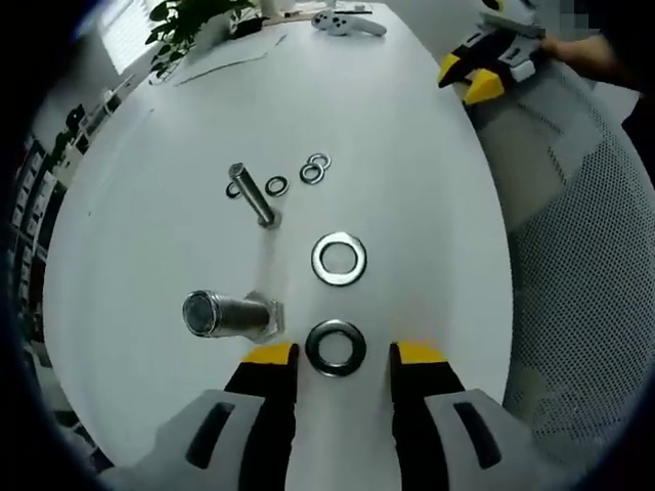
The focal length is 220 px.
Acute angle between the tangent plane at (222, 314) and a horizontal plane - 89°
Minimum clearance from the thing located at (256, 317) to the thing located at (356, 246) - 3 cm
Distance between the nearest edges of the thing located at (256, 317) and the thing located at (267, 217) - 5 cm
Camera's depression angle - 70°
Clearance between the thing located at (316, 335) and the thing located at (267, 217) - 7 cm
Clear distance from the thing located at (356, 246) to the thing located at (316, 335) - 2 cm
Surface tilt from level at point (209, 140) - 0°
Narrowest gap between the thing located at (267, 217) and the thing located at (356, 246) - 3 cm
